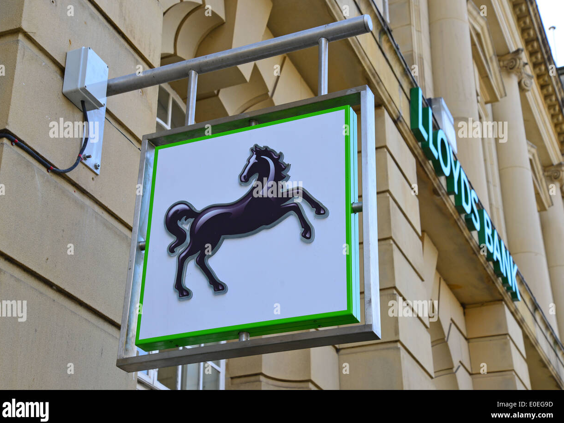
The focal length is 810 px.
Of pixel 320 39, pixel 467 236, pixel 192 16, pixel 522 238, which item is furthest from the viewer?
pixel 522 238

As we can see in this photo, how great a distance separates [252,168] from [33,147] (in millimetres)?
1276

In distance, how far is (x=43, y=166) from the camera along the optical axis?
15.5 ft

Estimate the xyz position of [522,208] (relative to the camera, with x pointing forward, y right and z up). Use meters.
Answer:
(22.11, 6.53, 0.07)

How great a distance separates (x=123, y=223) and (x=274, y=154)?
4.60 ft

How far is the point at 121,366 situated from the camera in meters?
4.32

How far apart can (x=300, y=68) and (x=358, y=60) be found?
3.05 ft

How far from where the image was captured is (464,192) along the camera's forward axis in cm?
1299

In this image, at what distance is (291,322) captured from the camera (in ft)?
13.1

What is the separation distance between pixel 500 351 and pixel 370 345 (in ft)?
22.4

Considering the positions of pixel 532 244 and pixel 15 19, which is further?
pixel 532 244

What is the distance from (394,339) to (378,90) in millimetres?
3164

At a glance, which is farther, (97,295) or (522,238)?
(522,238)

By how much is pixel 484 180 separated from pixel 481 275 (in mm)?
3128

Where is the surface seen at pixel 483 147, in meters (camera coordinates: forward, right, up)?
(21.53, 5.33, 1.70)

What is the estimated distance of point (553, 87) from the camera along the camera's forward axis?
29.6 meters

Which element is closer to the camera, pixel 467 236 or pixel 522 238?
pixel 467 236

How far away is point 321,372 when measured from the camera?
933cm

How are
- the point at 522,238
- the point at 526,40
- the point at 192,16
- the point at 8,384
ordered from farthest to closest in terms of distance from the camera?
the point at 526,40 > the point at 522,238 > the point at 192,16 > the point at 8,384

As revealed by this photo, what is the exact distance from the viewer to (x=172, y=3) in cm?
773

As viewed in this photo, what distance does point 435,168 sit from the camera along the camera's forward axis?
1209 cm

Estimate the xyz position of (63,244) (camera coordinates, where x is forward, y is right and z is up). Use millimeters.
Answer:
(4747, -1280, -195)

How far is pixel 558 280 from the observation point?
2666 centimetres
